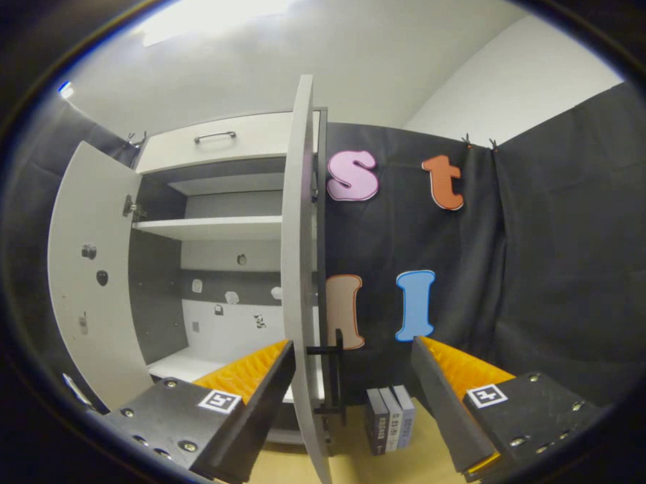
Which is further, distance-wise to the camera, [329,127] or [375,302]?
[329,127]

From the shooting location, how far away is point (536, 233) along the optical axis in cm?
58.3

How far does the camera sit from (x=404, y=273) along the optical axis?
2.498 feet

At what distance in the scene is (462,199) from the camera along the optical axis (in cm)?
79.5

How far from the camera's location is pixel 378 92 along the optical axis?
1521 millimetres

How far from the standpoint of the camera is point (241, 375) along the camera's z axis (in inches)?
3.84

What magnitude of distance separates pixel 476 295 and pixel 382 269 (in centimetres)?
39.9

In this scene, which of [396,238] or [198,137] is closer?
[198,137]

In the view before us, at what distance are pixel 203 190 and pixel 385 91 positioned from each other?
1.754 metres

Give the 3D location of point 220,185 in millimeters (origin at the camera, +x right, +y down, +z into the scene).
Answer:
(-313, -194, 625)

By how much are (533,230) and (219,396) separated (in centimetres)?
100.5

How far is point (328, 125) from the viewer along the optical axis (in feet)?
2.932

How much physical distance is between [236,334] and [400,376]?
2.114 ft

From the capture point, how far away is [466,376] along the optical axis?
7.8 centimetres

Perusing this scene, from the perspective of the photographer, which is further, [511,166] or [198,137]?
[511,166]

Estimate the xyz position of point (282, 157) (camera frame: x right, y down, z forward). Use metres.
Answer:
(-0.094, -0.213, 0.477)

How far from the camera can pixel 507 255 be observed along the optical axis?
0.709m

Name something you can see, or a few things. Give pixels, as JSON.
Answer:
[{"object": "slim black door handle", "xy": [337, 370]}]
